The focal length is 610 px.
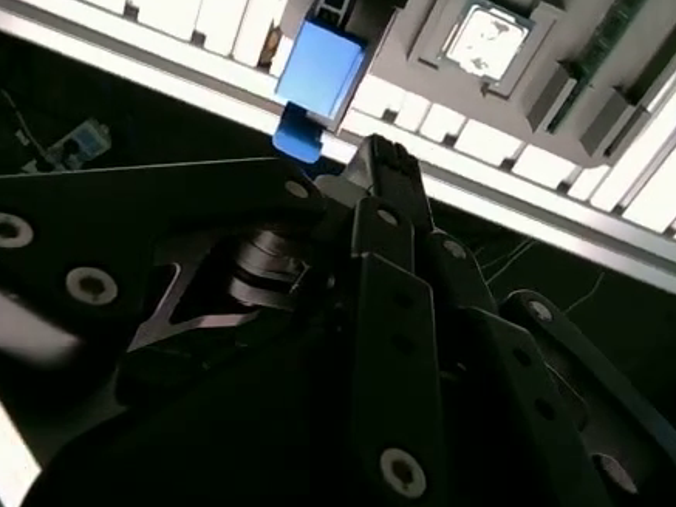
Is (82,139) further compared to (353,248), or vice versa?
(82,139)

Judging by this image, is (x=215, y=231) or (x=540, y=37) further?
(x=540, y=37)

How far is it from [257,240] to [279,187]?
11 millimetres

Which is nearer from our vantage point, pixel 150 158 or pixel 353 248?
pixel 353 248

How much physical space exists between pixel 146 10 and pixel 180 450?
322 millimetres

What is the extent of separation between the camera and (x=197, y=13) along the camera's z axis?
1.093ft

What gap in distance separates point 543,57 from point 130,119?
1.112 m

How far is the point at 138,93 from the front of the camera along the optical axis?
4.058 ft

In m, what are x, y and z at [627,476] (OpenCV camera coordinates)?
(0.047, 0.036, 0.101)

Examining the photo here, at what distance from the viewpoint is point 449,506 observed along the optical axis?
0.067 meters

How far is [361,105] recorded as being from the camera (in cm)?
35.9

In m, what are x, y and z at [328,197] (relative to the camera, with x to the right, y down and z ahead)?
(-0.002, -0.012, 0.133)

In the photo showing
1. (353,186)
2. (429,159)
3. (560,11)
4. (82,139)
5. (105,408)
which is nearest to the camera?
(105,408)

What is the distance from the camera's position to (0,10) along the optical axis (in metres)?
0.335

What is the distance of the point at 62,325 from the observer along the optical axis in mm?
67

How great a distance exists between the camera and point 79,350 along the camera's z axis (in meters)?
0.069

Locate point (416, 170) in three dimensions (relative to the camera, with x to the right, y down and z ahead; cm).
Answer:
(2.1, -2.2, 15.9)

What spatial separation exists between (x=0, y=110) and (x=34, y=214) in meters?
1.403

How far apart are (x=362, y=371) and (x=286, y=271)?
0.133 feet

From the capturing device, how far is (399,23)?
0.320 meters

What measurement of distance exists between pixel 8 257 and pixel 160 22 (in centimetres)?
30.3

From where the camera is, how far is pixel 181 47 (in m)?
0.344

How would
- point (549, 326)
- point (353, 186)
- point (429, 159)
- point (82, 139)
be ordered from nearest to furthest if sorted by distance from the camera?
point (549, 326) → point (353, 186) → point (429, 159) → point (82, 139)
